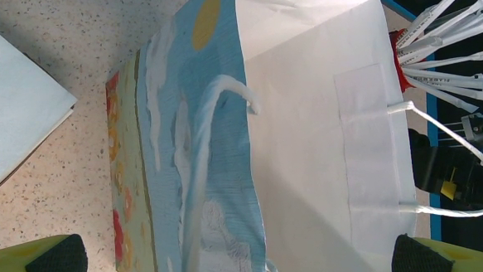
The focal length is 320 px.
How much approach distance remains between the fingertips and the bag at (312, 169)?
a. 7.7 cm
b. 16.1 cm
b
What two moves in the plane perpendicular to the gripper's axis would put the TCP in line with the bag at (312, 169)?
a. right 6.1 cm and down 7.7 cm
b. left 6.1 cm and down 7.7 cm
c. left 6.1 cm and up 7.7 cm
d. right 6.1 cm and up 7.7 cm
a
